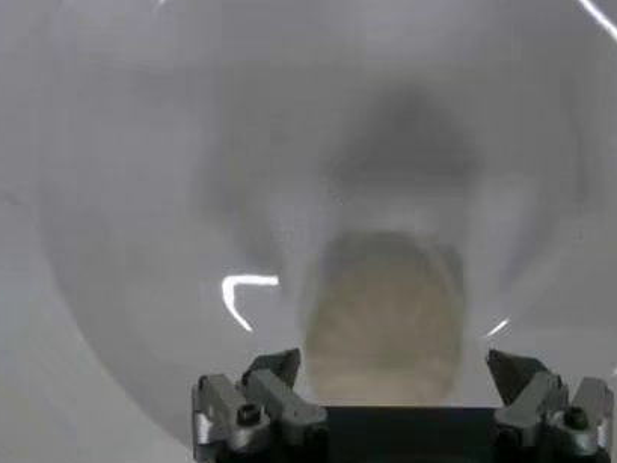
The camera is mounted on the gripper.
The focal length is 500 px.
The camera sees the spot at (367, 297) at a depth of 10.1 in.
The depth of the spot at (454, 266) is 10.0 in.
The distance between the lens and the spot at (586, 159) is 9.4 in.
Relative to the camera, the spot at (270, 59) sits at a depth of 9.7 in.
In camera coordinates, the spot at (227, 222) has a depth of 10.3 in.
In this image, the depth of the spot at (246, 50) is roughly 9.7 in.
